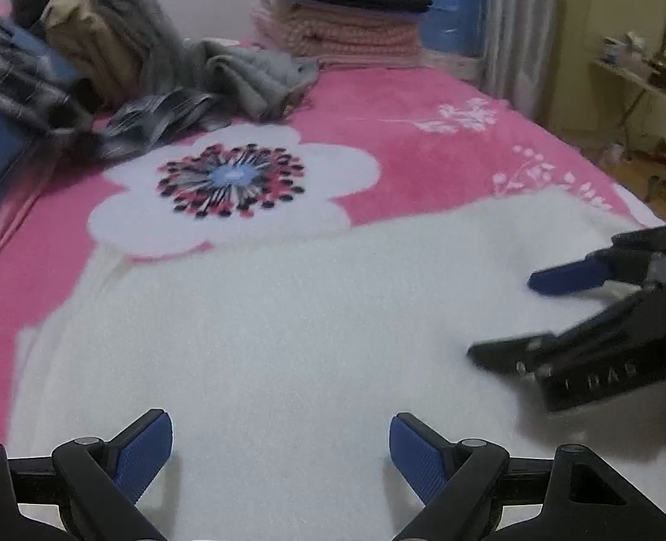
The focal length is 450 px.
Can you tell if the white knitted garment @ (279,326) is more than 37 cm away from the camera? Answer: Nope.
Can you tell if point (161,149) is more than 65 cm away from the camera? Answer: Nope.
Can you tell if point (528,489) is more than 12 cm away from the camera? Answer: Nope.
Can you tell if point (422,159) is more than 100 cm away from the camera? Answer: Nope.
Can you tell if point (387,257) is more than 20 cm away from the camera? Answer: Yep.
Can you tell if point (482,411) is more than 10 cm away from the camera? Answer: Yep.
